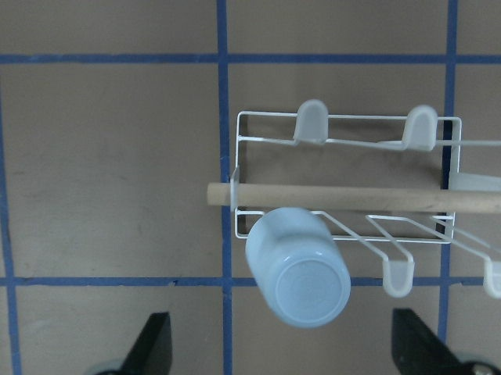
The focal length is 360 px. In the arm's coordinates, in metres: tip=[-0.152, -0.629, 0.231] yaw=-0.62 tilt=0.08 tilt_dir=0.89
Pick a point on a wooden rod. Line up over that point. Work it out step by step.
Wooden rod: pixel (337, 198)
Spot straight below the gripper: (270, 275)
Error right in the picture ≈ 0.041 m
Error up in the picture ≈ 0.049 m
Picture right, in the arm's axes = (cos(yaw), sin(yaw)) = (cos(-0.62), sin(-0.62)) = (0.814, -0.581)
Picture up, in the arm's axes = (-sin(yaw), cos(yaw)) = (0.581, 0.814)
Move = error right × picture right + error up × picture up = 0.041 × (0.814, -0.581) + 0.049 × (0.581, 0.814) = (0.062, 0.016) m
Target = tip + move = (-0.152, -0.629) + (0.062, 0.016) = (-0.090, -0.613) m
Length of the move = √(0.062² + 0.016²) = 0.064 m
Already lined up (within 0.02 m)? 0.064 ≥ 0.02, so no
